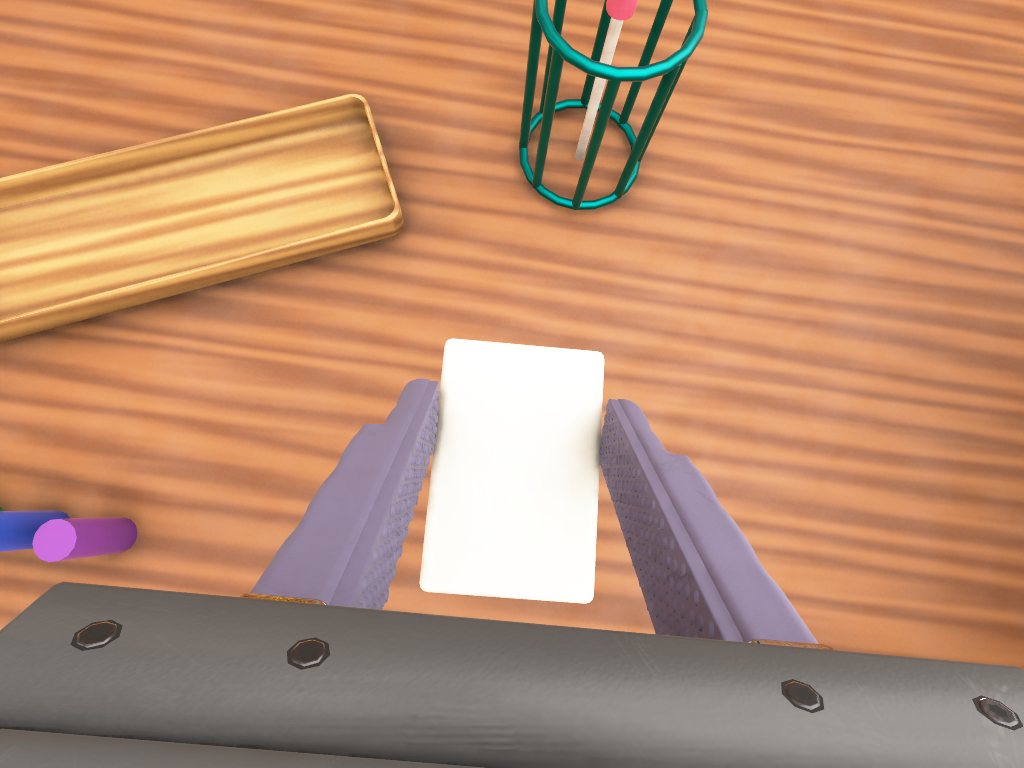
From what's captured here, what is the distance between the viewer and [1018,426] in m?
0.364

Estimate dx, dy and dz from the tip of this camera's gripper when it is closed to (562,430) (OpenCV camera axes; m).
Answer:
(0.015, 0.004, 0.000)

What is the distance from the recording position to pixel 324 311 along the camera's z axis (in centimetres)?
35.6

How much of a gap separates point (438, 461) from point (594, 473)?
0.182ft

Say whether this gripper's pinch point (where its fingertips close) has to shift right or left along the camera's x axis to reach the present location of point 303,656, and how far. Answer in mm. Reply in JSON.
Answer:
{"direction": "left", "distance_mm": 27}

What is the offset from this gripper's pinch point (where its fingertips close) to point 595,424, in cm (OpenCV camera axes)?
(2.7, 0.1, 0.1)

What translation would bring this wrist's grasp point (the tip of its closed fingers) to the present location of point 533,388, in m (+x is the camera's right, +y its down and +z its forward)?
(0.005, -0.012, 0.003)

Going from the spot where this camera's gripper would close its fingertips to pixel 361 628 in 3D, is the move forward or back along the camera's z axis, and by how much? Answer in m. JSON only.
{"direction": "back", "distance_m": 0.136}

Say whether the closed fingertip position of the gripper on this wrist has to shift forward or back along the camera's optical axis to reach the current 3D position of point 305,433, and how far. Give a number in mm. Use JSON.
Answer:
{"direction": "forward", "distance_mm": 133}

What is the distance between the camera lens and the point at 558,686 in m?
0.066

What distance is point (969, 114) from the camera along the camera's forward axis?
16.14 inches

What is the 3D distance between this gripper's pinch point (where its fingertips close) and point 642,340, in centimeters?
17.9

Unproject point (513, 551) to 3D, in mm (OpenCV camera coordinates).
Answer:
(1, 57, 198)

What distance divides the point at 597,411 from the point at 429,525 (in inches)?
2.83

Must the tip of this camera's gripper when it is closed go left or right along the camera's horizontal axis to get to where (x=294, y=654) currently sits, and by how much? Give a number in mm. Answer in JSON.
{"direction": "left", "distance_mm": 28}

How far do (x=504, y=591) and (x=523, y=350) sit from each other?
0.085m

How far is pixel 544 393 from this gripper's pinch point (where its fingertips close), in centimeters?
1.3

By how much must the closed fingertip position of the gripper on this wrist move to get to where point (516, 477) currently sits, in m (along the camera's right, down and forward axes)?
(-0.001, 0.020, -0.004)

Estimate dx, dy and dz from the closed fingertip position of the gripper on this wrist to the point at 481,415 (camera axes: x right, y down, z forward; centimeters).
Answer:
(-1.4, -0.2, 0.0)

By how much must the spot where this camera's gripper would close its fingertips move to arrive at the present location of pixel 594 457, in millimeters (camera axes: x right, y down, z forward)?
(26, 13, -1)
